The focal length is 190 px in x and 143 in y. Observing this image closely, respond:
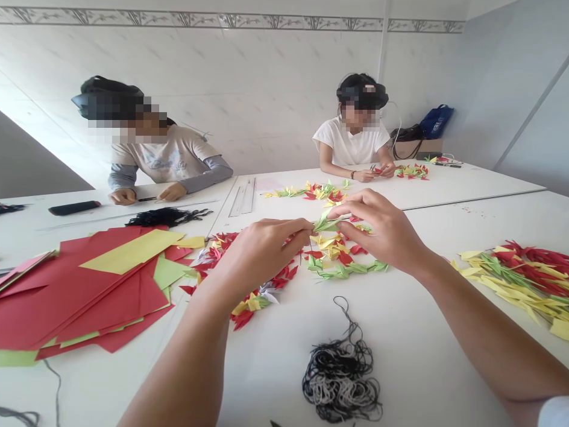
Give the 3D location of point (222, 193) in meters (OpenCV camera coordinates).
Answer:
(-0.252, -0.115, 0.915)

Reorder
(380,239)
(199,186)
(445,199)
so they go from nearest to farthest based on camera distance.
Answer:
1. (380,239)
2. (445,199)
3. (199,186)

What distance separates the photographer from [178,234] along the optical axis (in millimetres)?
654

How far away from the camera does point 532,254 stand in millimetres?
309

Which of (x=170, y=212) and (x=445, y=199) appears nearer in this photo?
(x=445, y=199)

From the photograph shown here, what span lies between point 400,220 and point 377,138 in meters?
1.01

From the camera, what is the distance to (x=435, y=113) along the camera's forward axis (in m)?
1.42

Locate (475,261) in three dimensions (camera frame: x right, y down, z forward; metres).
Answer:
(0.419, 0.145, 0.333)

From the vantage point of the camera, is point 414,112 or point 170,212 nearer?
point 170,212

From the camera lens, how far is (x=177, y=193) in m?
0.89

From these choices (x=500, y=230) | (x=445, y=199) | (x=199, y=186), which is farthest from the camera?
(x=199, y=186)

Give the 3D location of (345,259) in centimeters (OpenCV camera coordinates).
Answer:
(14.0, 13.9, 41.7)

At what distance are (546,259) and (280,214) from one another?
2.296 ft

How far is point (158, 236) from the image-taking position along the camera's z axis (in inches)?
25.67

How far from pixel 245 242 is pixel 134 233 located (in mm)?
588

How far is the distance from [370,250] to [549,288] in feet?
1.38

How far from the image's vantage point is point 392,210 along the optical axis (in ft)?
0.62

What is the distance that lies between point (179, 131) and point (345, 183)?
2.689ft

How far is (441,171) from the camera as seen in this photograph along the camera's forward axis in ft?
2.56

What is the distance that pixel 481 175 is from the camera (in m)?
0.68

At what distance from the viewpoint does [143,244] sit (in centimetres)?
62.1

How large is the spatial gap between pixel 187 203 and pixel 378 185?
79.0 centimetres

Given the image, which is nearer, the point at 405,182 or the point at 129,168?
the point at 405,182
